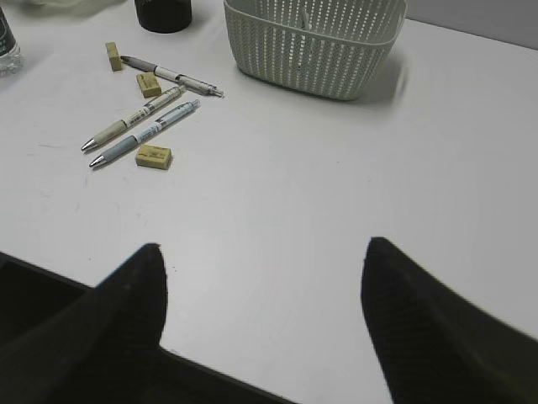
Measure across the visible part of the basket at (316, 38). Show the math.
True size ≈ 18.8 cm
Edges: (232, 50), (390, 50)
Size in pixels = 390 - 232 = 158 px
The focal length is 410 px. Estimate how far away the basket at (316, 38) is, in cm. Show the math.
Distance from the camera = focal length * true size / size in pixels = 410 * 18.8 / 158 = 48.8 cm
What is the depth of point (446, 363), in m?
0.07
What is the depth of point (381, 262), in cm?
10.5
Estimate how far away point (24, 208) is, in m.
0.39
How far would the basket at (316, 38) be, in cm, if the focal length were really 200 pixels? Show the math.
Distance from the camera = focal length * true size / size in pixels = 200 * 18.8 / 158 = 23.8 cm
